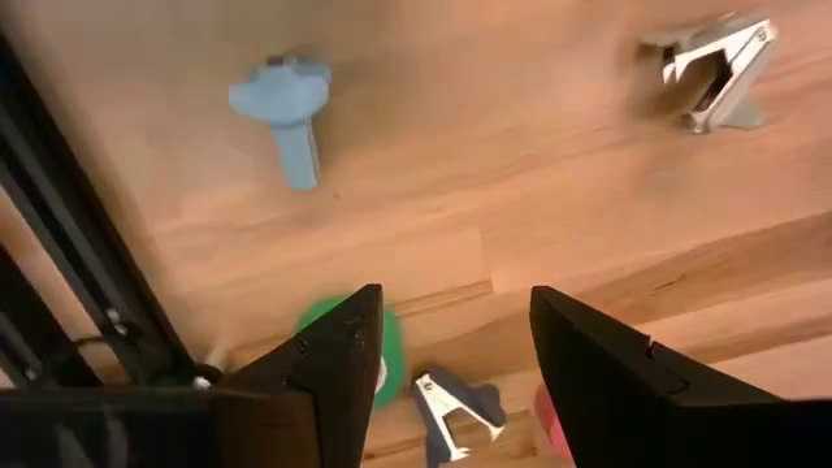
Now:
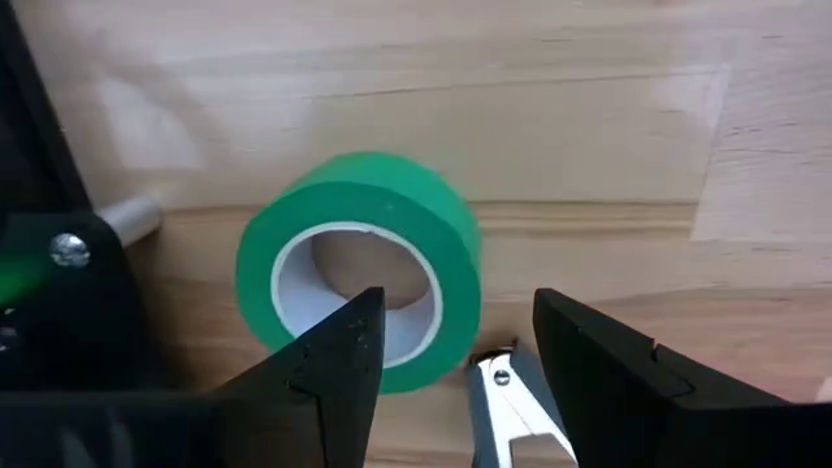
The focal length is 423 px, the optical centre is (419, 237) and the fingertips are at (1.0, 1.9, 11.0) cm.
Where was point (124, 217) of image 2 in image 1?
[215, 360]
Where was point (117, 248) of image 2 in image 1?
[221, 378]
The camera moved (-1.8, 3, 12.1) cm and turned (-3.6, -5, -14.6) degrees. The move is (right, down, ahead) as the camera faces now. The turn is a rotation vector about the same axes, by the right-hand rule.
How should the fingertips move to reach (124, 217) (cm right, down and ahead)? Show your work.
In image 1: (215, 360)
Lens distortion: small
Corrected for the turn = (215, 360) rotated by (3.6, 5, 14.6) degrees = (241, 280)
Disparity in x = 241 - 124 = 117 px
Pixels from centre = 241 - 419 = -178 px
Depth = (focal length × move right - pixels from centre × move ahead) / disparity = (423 × (-1.8) - (-178) × 12.1) / 117 = (-761.4 - (-2153.8)) / 117 = 1392.4 / 117 = 11.9 cm
Right of the camera = (x - centre x) × depth / focal length = (124 - 419) × 11.9 / 423 = -8.3 cm
Down from the camera = (y - centre y) × depth / focal length = (217 - 237) × 11.9 / 423 = -0.6 cm
Offset = (right, down, depth) - fingertips = (-8.3, -0.6, 11.9) - (1.0, 1.9, 11.0) = (-9.3, -2.5, 0.9) cm
Between the fingers? no
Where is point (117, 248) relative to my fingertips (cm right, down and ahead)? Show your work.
In image 1: (221, 378)
Lens distortion: small
Corrected for the turn = (221, 378) rotated by (3.6, 5, 14.6) degrees = (243, 298)
Disparity in x = 243 - 117 = 126 px
Pixels from centre = 243 - 419 = -176 px
Depth = (focal length × move right - pixels from centre × move ahead) / disparity = (423 × (-1.8) - (-176) × 12.1) / 126 = (-761.4 - (-2129.6)) / 126 = 1368.2 / 126 = 10.9 cm
Right of the camera = (x - centre x) × depth / focal length = (117 - 419) × 10.9 / 423 = -7.8 cm
Down from the camera = (y - centre y) × depth / focal length = (248 - 237) × 10.9 / 423 = 0.3 cm
Offset = (right, down, depth) - fingertips = (-7.8, 0.3, 10.9) - (1.0, 1.9, 11.0) = (-8.8, -1.6, -0.1) cm
Between the fingers? no
